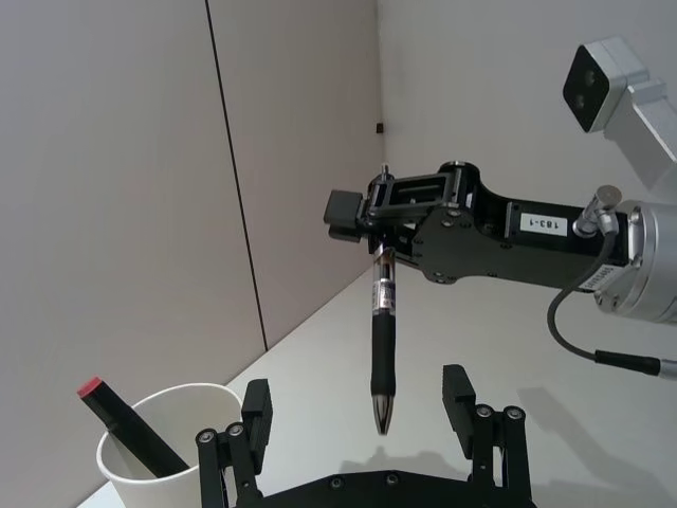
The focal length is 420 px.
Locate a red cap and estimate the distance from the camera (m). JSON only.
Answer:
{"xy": [91, 387], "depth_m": 0.263}

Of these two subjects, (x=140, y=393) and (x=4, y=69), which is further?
(x=140, y=393)

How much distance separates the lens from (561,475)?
0.348 meters

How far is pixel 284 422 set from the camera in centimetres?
42.8

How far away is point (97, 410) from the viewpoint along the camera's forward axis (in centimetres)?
26.4

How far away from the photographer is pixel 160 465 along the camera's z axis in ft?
0.905

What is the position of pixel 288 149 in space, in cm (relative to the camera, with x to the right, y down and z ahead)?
(-7.2, -13.3, 56.6)

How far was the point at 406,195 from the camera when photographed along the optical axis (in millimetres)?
206

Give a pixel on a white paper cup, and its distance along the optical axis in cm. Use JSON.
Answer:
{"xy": [159, 493], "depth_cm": 23.4}

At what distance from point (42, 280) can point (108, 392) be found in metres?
0.118

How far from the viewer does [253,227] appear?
524mm

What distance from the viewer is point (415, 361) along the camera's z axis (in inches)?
20.39

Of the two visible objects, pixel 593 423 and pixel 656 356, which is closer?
pixel 593 423

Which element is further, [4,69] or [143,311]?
[143,311]

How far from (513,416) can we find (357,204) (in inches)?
5.20

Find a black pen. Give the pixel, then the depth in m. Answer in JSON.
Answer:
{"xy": [381, 340], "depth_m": 0.195}

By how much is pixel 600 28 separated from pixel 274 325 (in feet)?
2.036

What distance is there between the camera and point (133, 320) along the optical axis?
0.393 meters

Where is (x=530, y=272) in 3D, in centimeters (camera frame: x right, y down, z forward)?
(9.9, 1.3, 21.8)

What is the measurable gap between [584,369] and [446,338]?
16.4cm
